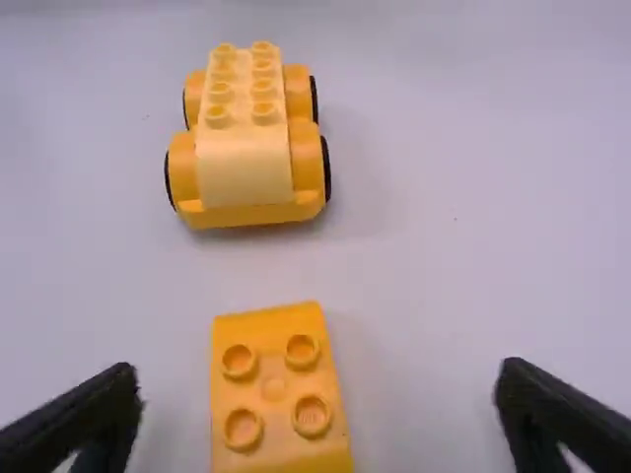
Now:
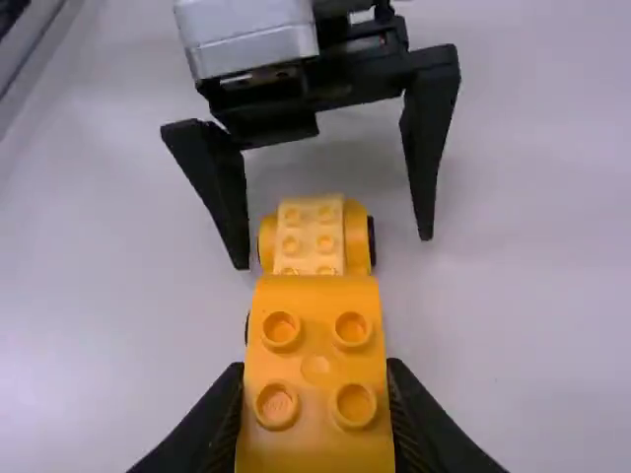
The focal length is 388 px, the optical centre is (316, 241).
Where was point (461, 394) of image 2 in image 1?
[420, 236]
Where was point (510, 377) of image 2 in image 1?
[468, 219]
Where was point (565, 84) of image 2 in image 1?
[480, 23]
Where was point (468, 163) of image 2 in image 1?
[403, 69]
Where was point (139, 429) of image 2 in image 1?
[10, 304]
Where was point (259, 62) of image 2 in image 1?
out of view
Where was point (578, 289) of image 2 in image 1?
[519, 151]
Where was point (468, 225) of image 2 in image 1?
[409, 110]
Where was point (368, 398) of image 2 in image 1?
moved
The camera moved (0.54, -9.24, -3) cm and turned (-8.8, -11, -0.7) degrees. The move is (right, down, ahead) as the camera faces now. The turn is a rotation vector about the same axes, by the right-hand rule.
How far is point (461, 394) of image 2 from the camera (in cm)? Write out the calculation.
Match in image 1: (420, 236)
Lens distortion: small
Corrected for the turn = (420, 236) rotated by (8.8, 11, 0.7) degrees = (508, 175)
Shift in y = 175 - 394 = -219 px
Pixels from centre = 175 - 241 = -66 px
Depth = (focal length × move down - pixels from centre × move ahead) / shift = (388 × (-9.24) - (-66) × (-3)) / (-219) = (-3585.12 - 198) / (-219) = -3783.12 / (-219) = 17.3 cm
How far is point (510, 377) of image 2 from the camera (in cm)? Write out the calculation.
Match in image 1: (468, 219)
Lens distortion: small
Corrected for the turn = (468, 219) rotated by (8.8, 11, 0.7) degrees = (568, 155)
Shift in y = 155 - 377 = -222 px
Pixels from centre = 155 - 241 = -86 px
Depth = (focal length × move down - pixels from centre × move ahead) / shift = (388 × (-9.24) - (-86) × (-3)) / (-222) = (-3585.12 - 258) / (-222) = -3843.12 / (-222) = 17.3 cm
